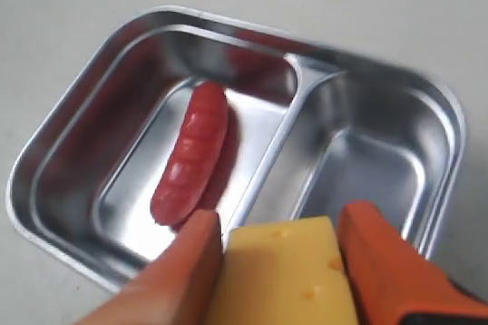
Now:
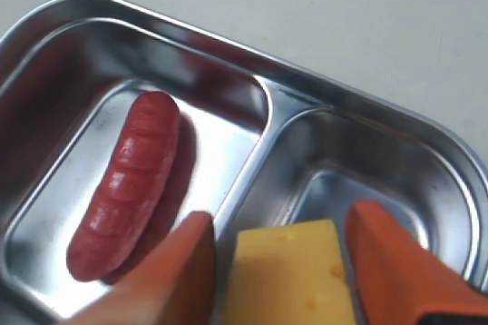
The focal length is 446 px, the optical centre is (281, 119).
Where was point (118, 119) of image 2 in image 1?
[180, 110]
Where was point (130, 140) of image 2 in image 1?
[193, 117]
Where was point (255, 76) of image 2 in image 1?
[287, 57]
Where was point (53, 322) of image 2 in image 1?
[139, 260]
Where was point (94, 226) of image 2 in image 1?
[171, 179]
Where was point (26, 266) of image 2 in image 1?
[115, 222]
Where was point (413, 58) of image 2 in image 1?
[407, 47]
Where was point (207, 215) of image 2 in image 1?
on the gripper
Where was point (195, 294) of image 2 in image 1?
on the gripper
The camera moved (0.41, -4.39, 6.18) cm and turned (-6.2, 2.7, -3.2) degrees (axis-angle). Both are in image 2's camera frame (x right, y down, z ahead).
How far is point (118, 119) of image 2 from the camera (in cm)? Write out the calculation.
Match in image 1: (180, 110)
Lens distortion: small
Without the rotation = (180, 110) rotated by (6.2, -2.7, 3.2) degrees = (159, 55)
Shift in y = 55 − 119 = -64 px
Pixels from centre = 55 − 119 = -64 px
Depth = (focal length × move down − pixels from centre × move ahead) / shift = (446 × (-4.39) − (-64) × 6.18) / (-64) = (-1957.94 − (-395.52)) / (-64) = -1562.42 / (-64) = 24.4 cm
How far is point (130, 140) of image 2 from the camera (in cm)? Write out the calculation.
Match in image 1: (193, 117)
Lens distortion: small
Without the rotation = (193, 117) rotated by (6.2, -2.7, 3.2) degrees = (172, 63)
Shift in y = 63 − 140 = -77 px
Pixels from centre = 63 − 119 = -56 px
Depth = (focal length × move down − pixels from centre × move ahead) / shift = (446 × (-4.39) − (-56) × 6.18) / (-77) = (-1957.94 − (-346.08)) / (-77) = -1611.86 / (-77) = 20.9 cm
